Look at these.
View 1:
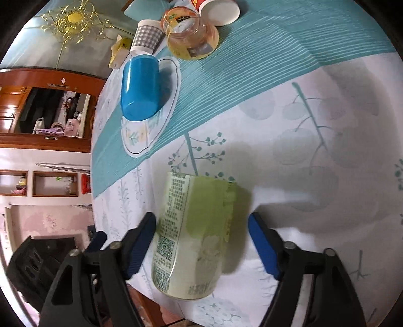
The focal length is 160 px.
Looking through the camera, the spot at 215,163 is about fifteen centimetres away.
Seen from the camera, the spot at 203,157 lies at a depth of sixteen centimetres.
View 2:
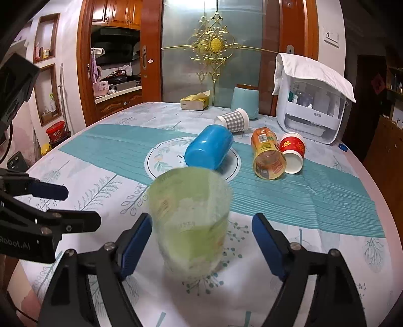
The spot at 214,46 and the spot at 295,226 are seventy-eight centimetres apart.
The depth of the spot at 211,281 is fourteen centimetres.
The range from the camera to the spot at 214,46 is fifty-five centimetres.
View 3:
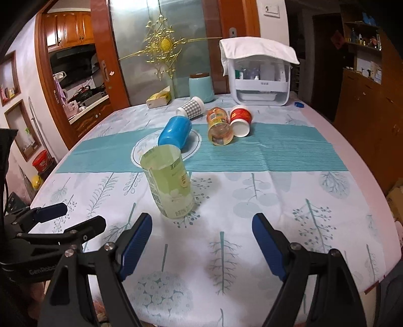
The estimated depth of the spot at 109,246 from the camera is seven centimetres.
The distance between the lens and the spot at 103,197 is twenty-nine centimetres.
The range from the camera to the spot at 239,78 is fifty-one centimetres.
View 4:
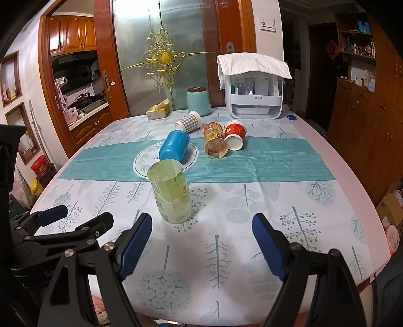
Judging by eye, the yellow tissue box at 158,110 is seventy-two centimetres from the camera.
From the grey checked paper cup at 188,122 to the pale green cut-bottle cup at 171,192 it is thirty-seven centimetres.
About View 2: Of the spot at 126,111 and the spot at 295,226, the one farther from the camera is the spot at 126,111.
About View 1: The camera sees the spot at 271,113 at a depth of eleven centimetres.
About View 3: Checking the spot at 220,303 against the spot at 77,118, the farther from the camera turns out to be the spot at 77,118.
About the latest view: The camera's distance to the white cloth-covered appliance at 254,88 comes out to fifty-seven centimetres.
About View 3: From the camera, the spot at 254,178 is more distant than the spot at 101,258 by twenty-three centimetres.
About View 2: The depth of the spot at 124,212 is twenty centimetres.
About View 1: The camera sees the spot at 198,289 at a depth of ten centimetres.
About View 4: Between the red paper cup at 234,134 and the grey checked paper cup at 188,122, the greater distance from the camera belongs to the grey checked paper cup.
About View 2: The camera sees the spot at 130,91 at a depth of one hundred fifty centimetres.
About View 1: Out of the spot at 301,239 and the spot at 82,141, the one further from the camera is the spot at 82,141.
